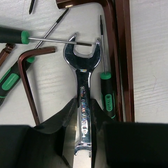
Compute the depth of the open-end wrench @ (x=82, y=70) in camera coordinates. I need it in inches.
Approx. 4.8 in
Estimate the camera's range to point (x=16, y=9). I need it in inches.
Approx. 4.0 in
Which would the camera see as farther away: point (x=150, y=33) or point (x=64, y=155)?
Point (x=150, y=33)
is point (x=33, y=29) further away than 10 in from cam
Reply YES or NO.
NO
